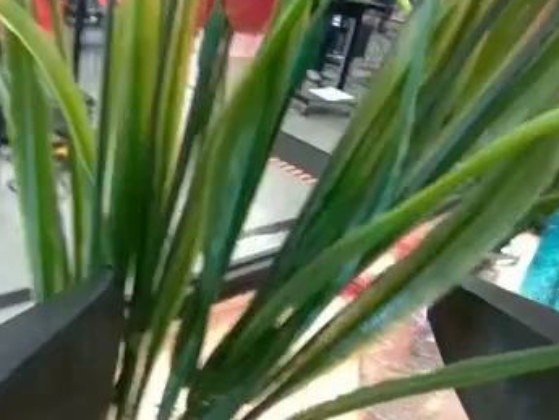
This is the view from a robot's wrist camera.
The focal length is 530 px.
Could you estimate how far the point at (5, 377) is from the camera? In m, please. 0.060
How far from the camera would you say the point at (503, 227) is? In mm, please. 99
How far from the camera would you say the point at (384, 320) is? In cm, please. 10.5
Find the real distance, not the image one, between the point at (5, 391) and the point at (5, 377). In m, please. 0.002
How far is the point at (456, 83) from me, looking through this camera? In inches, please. 4.0
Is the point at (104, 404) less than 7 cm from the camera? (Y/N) N.
